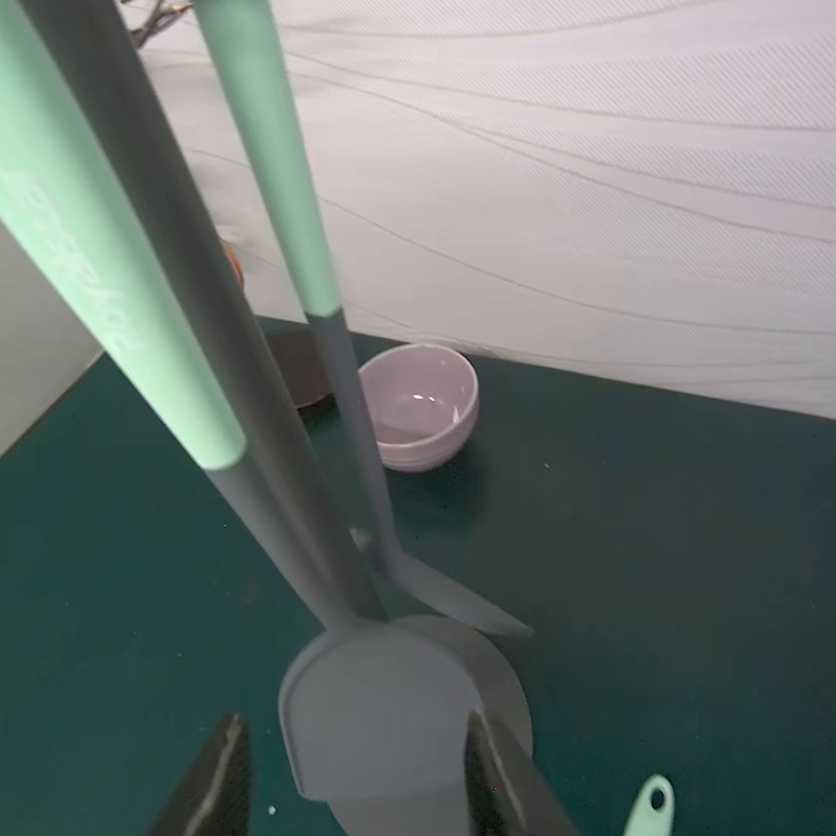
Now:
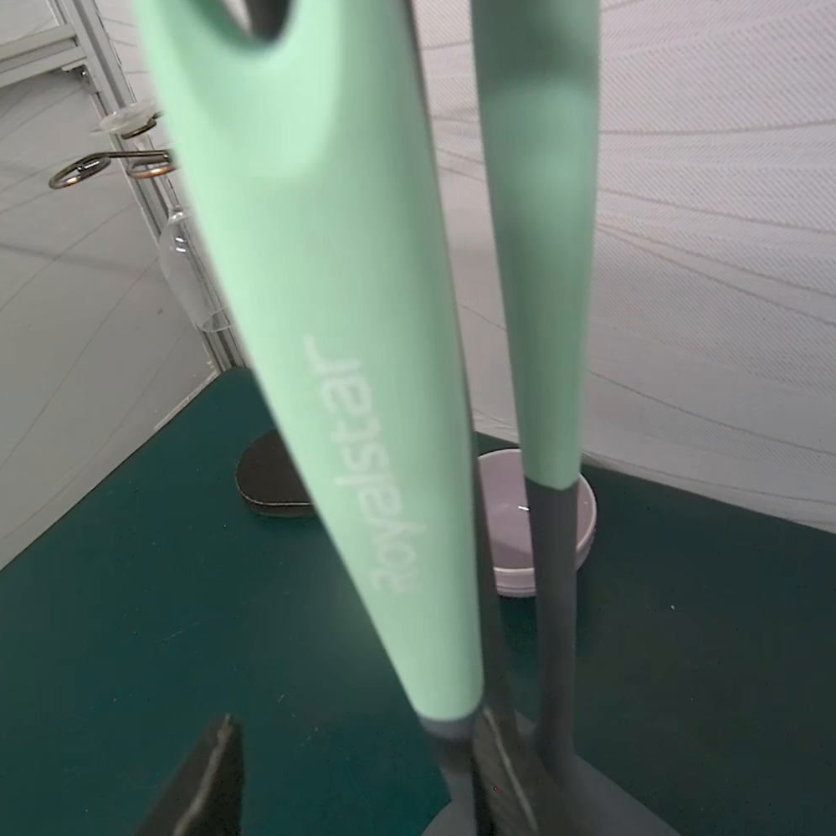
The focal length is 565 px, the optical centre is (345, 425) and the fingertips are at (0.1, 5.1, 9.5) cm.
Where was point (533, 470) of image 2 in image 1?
[304, 303]
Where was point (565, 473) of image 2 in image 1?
[321, 291]
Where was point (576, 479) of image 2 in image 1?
[337, 310]
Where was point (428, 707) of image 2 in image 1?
[202, 458]
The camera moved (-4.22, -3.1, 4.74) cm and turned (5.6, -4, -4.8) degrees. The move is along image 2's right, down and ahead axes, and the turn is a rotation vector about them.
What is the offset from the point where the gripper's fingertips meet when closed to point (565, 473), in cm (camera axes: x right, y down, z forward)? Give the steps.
In image 1: (321, 291)
Lens distortion: small
With the camera's turn undone = (321, 291) rotated by (-5.6, 4, 4.8) degrees = (369, 348)
Shift in x = 369 - 565 = -196 px
Pixels from centre = 369 - 345 = 24 px
Depth = (focal length * move right - pixels from centre * move ahead) / shift = (565 * (-4.22) - 24 * 4.74) / (-196) = (-2384.3 - 113.76) / (-196) = -2498.06 / (-196) = 12.7 cm
Right of the camera = (x - centre x) * depth / focal length = (565 - 345) * 12.7 / 565 = 4.9 cm
Down from the camera = (y - centre y) * depth / focal length = (473 - 425) * 12.7 / 565 = 1.1 cm
From the fingertips = (right, down, depth) - fingertips = (4.9, 1.1, 12.7) - (0.1, 5.1, 9.5) = (4.8, -4.0, 3.2) cm
Between the fingers? no
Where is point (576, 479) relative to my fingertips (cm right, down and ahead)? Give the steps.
In image 1: (337, 310)
Lens distortion: small
With the camera's turn undone = (337, 310) rotated by (-5.6, 4, 4.8) degrees = (384, 368)
Shift in x = 384 - 576 = -192 px
Pixels from centre = 384 - 345 = 39 px
Depth = (focal length * move right - pixels from centre * move ahead) / shift = (565 * (-4.22) - 39 * 4.74) / (-192) = (-2384.3 - 184.86) / (-192) = -2569.16 / (-192) = 13.4 cm
Right of the camera = (x - centre x) * depth / focal length = (576 - 345) * 13.4 / 565 = 5.5 cm
Down from the camera = (y - centre y) * depth / focal length = (479 - 425) * 13.4 / 565 = 1.3 cm
From the fingertips = (right, down, depth) - fingertips = (5.5, 1.3, 13.4) - (0.1, 5.1, 9.5) = (5.4, -3.8, 3.9) cm
Between the fingers? no
